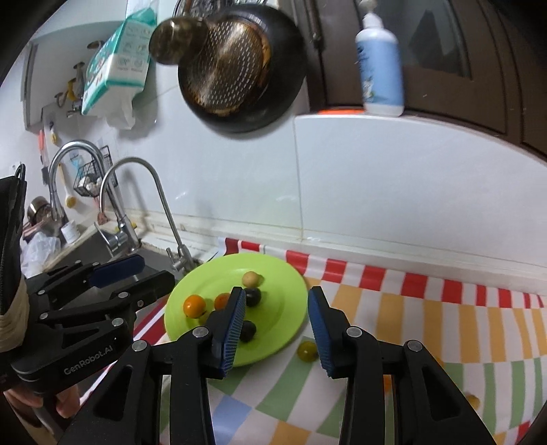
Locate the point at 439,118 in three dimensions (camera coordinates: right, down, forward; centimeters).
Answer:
(24.8, -17.9, 21.1)

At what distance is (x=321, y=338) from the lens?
0.082m

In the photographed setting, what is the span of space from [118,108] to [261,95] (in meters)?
0.357

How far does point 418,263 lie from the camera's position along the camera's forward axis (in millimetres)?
275

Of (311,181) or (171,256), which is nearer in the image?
(311,181)

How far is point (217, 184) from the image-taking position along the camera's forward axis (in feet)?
1.270

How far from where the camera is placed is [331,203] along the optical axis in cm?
31.1

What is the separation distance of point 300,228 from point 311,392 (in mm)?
256

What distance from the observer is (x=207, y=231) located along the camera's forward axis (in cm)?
45.2

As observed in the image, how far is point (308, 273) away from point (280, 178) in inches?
6.46

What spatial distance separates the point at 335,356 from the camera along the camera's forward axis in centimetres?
6.7

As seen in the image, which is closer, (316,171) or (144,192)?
(316,171)

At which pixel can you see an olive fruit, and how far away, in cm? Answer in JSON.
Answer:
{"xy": [307, 351], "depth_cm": 20.8}

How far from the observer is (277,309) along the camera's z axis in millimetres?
286

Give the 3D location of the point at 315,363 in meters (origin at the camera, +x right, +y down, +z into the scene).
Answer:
(0.045, 0.151, 0.214)

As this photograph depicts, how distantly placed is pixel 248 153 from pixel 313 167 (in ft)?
0.360

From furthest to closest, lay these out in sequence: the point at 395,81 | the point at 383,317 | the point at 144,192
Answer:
the point at 144,192, the point at 383,317, the point at 395,81

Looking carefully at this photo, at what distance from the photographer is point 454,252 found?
24.8 centimetres
